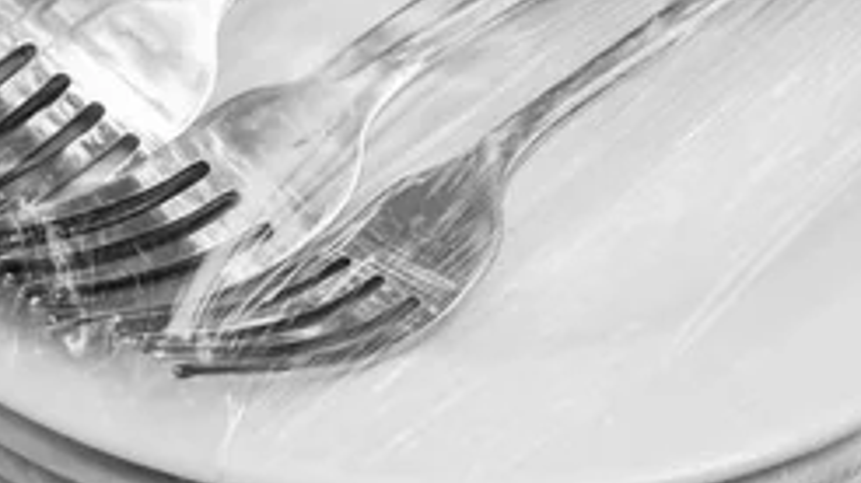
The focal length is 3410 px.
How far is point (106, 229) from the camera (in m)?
0.558
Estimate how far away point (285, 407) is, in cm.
54.4
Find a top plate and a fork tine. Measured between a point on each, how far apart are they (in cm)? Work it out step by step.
Top plate: at (624, 222), depth ≈ 58.2 cm
Fork tine: at (316, 344), depth ≈ 55.3 cm
Offset in the image plane ≈ 5.5 cm
Depth offset = 58.2 − 55.3 = 2.9 cm
Straight-line distance = √(offset in the image plane² + depth offset²) = √(5.5² + 2.9²) = 6.2 cm
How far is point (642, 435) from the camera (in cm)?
54.0
